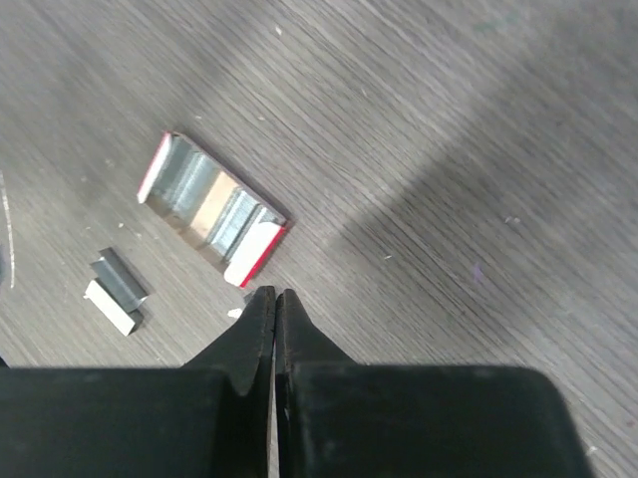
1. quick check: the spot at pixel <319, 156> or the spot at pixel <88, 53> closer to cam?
the spot at pixel <319, 156>
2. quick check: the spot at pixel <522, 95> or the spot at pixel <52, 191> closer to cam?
the spot at pixel <522, 95>
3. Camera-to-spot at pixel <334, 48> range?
16.8 cm
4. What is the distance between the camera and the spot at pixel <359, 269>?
18.5 cm
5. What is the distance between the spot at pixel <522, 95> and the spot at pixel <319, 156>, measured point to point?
7.5 cm
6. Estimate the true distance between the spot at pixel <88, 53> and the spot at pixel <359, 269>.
17.3 cm
